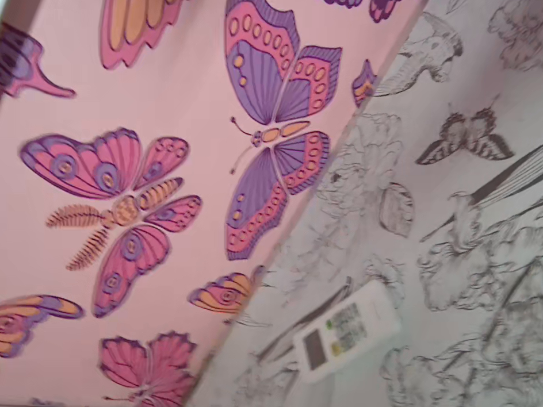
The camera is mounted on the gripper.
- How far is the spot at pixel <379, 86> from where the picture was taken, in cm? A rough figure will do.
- roughly 51 centimetres
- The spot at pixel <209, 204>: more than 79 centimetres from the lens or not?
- no
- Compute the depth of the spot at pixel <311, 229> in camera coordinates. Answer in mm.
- roughly 520 millimetres
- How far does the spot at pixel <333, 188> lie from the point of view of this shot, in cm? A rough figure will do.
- roughly 51 centimetres
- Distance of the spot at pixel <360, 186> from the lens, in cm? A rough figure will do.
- roughly 48 centimetres
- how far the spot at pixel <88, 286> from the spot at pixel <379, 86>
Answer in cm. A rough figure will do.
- roughly 45 centimetres
